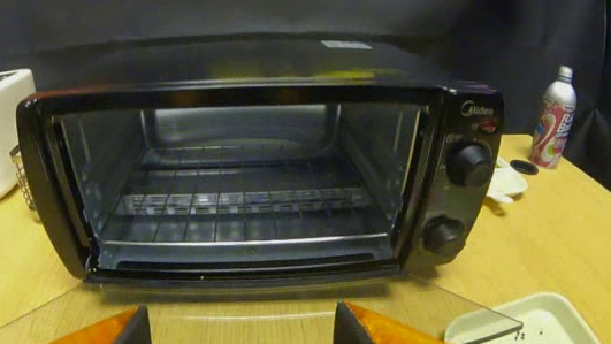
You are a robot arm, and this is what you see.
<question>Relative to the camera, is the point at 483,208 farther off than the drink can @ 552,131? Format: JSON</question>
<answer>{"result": false}</answer>
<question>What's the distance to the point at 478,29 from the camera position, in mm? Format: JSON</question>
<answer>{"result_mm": 646}</answer>
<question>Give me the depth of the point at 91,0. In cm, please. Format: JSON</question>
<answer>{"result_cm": 47.7}</answer>
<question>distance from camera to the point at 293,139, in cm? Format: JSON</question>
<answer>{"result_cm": 41.4}</answer>
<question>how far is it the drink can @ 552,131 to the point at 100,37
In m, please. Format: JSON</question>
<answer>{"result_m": 0.751}</answer>
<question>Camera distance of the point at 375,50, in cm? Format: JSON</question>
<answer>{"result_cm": 33.4}</answer>
